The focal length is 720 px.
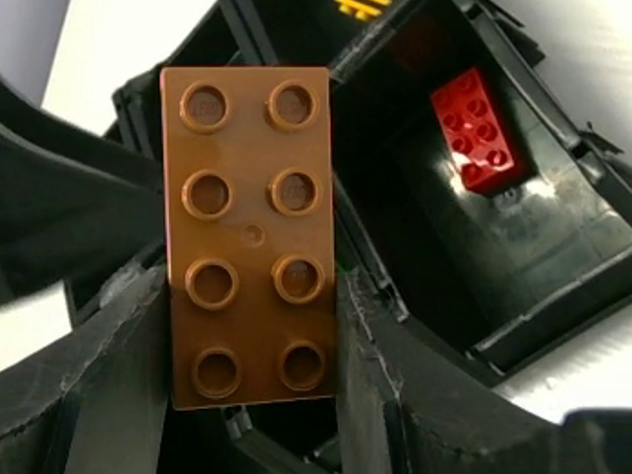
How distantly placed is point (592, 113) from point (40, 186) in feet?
0.91

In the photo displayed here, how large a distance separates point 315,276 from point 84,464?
2.37 inches

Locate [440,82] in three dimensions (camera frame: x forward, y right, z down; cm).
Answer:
(42.2, 7.3, -9.2)

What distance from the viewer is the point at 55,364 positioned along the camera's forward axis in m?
0.09

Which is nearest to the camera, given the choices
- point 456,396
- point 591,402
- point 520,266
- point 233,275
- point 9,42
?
point 456,396

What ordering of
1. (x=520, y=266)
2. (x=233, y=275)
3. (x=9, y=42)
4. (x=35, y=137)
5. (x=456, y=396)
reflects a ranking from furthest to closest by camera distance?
(x=9, y=42) → (x=520, y=266) → (x=35, y=137) → (x=233, y=275) → (x=456, y=396)

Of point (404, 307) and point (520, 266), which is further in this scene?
point (520, 266)

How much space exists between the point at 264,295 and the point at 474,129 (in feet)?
0.94

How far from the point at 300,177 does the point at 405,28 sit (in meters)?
0.26

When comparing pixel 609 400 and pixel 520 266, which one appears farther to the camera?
pixel 520 266

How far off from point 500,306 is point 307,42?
0.21 meters

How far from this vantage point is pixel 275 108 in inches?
5.07

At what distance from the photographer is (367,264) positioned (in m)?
0.37

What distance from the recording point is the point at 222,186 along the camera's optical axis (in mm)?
128

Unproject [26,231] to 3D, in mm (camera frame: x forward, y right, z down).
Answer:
(282, -117, -2)

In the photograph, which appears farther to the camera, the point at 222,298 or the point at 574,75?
the point at 574,75

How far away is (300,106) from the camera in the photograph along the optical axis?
0.13 m

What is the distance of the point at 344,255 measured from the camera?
0.38 m

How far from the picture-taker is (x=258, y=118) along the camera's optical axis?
13.0 cm

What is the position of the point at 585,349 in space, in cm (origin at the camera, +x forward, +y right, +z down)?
(36.9, 13.5, 5.6)

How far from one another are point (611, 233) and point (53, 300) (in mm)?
529

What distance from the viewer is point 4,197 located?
27.4cm

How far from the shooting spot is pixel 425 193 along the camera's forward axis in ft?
1.43
